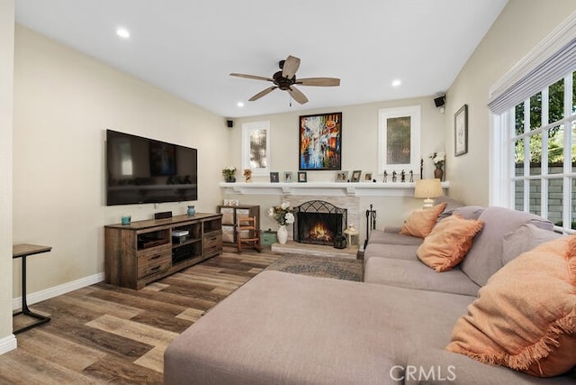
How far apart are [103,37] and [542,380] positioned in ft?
12.0

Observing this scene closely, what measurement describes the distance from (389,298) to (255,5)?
233 cm

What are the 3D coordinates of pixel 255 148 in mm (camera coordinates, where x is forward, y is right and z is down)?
(5207, -670, -900)

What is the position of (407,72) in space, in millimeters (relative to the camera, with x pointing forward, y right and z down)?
(3225, 1506, -1512)

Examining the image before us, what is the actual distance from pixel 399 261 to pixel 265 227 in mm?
3248

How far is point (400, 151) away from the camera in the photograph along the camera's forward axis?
168 inches

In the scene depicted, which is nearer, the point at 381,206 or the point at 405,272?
the point at 405,272

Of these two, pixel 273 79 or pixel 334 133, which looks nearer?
pixel 273 79

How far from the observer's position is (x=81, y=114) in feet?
9.11

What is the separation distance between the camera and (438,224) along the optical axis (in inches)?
88.2

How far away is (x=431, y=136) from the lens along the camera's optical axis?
4105mm

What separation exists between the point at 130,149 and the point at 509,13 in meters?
3.94

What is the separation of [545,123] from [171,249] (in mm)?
3737

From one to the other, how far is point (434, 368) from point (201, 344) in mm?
791

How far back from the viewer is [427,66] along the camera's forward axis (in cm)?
306

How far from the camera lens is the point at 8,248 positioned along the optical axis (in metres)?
1.72

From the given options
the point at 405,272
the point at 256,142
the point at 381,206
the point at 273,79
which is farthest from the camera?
the point at 256,142

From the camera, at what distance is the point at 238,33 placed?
7.97 ft

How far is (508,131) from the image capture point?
225 cm

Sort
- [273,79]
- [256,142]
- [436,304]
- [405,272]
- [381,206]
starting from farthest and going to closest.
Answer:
[256,142] → [381,206] → [273,79] → [405,272] → [436,304]

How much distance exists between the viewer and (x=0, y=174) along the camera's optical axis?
167 centimetres

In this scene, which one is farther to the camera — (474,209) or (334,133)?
(334,133)

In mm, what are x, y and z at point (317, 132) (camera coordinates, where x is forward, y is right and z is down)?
(4688, 537, -1107)
